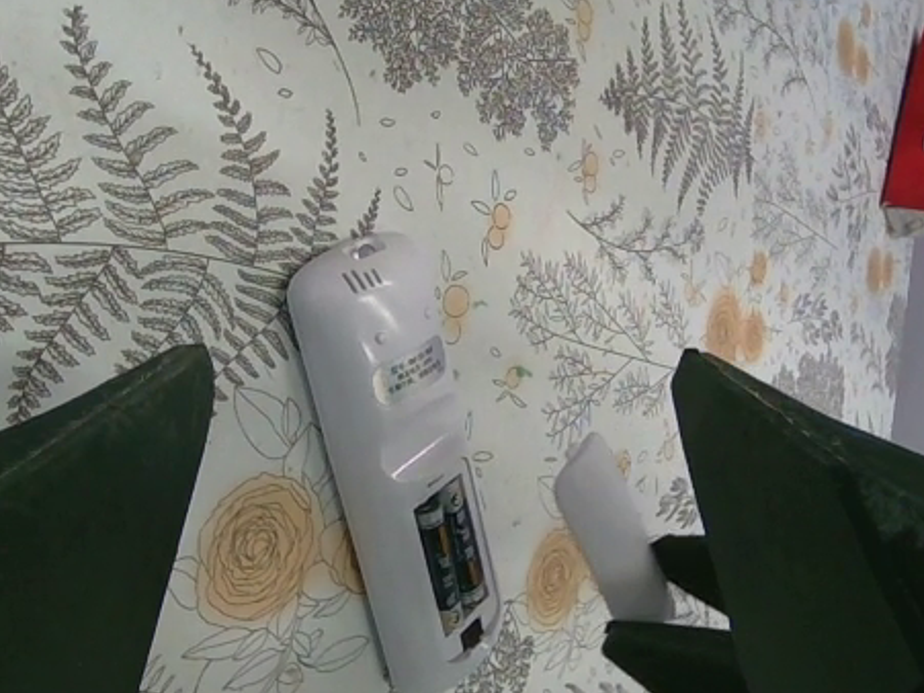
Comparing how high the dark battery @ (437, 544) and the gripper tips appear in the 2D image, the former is lower.
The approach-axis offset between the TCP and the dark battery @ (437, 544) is 7 millimeters.
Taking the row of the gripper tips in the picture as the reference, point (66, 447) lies below it.
